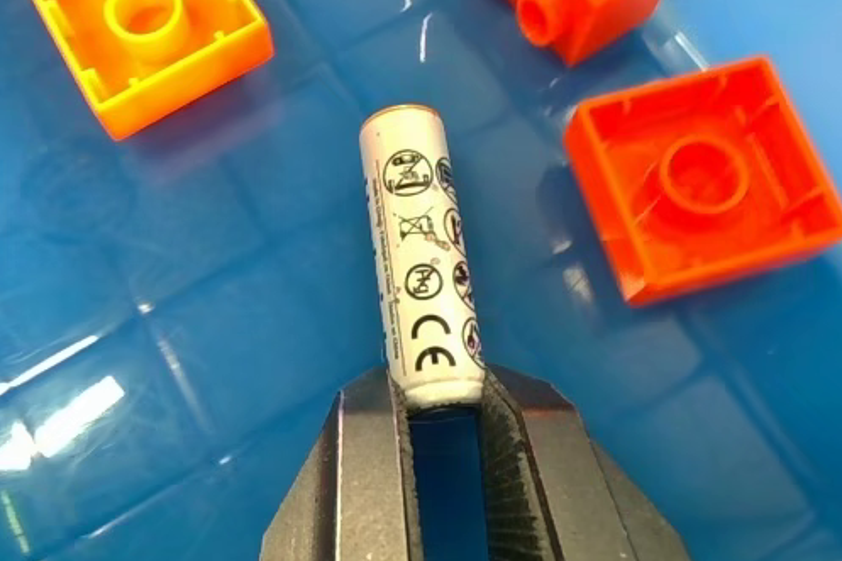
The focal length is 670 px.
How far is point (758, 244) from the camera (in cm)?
10.4
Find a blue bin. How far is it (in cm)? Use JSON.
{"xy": [83, 341], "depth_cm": 12.0}
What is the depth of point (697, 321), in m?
0.11
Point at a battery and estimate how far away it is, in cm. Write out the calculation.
Position in the image: (422, 272)
Edge pixels: (377, 264), (464, 251)
Apparent span = sqrt((464 - 377)**2 + (264 - 251)**2) = 88 px
Real span ~ 1.3 cm
Distance from the camera = focal length * real span / apparent span = 670 * 1.3 / 88 = 9.9 cm
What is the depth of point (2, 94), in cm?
13.6
